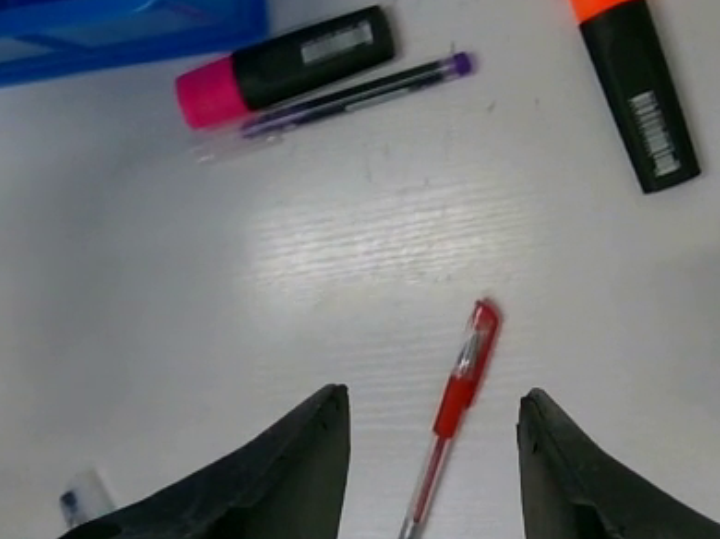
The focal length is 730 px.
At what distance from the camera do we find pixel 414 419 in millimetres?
340

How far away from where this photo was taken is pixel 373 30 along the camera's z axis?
317 millimetres

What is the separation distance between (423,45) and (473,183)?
6.4 cm

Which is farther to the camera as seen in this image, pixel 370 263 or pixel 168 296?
pixel 168 296

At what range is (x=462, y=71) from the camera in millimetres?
311

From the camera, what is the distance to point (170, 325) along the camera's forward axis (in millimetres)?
389

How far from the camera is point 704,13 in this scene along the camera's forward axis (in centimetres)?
27.4

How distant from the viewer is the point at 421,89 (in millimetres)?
323

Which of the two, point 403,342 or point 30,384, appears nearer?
point 403,342

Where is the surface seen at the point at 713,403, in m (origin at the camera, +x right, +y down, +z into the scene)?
(0.148, 0.056, 0.285)

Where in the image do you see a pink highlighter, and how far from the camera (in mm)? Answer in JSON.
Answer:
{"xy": [288, 63], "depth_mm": 331}

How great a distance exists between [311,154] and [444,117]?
2.62 inches

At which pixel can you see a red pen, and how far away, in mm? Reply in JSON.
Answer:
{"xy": [444, 436], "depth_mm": 330}

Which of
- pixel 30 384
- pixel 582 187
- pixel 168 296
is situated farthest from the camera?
pixel 30 384

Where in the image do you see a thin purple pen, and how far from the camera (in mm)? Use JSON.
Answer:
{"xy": [359, 91], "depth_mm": 328}

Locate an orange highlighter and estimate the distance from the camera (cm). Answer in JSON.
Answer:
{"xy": [630, 59], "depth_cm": 27.3}

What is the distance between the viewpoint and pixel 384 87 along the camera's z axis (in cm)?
32.2

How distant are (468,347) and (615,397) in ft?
0.23

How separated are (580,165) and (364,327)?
0.12 m

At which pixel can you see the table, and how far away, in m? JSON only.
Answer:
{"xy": [434, 397], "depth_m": 0.335}

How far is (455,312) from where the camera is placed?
0.33 metres

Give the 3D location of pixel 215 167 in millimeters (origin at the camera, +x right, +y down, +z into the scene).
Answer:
(-69, -49, 369)
